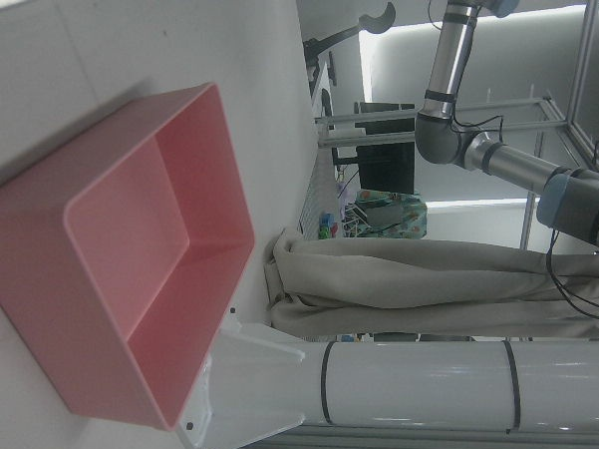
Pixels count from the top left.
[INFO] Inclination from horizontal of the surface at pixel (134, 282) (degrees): 0
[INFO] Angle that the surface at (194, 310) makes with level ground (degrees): 87
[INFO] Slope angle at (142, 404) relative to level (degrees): 85
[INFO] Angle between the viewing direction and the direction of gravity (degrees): 77
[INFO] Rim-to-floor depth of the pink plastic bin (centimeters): 9.9
